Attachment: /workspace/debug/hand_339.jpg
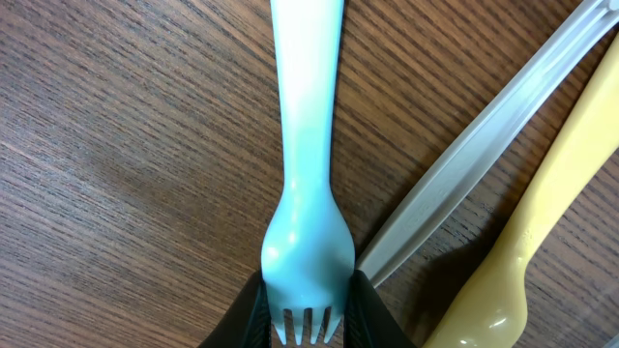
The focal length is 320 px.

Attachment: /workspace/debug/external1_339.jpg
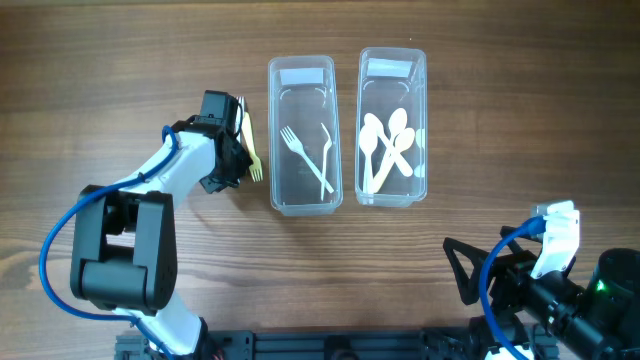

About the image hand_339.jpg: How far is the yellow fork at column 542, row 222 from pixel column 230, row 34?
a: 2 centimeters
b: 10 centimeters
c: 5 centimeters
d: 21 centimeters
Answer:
b
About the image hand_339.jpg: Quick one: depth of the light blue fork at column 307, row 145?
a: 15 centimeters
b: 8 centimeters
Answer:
b
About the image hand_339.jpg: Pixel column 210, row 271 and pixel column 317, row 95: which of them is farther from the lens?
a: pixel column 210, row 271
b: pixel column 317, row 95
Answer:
a
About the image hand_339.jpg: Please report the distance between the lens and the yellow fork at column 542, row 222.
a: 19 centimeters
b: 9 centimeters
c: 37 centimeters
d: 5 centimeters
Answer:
b
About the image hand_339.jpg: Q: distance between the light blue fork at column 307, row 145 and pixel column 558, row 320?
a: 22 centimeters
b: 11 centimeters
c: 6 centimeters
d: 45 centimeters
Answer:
b
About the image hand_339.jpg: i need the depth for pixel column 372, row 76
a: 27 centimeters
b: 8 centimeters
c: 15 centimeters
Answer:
b
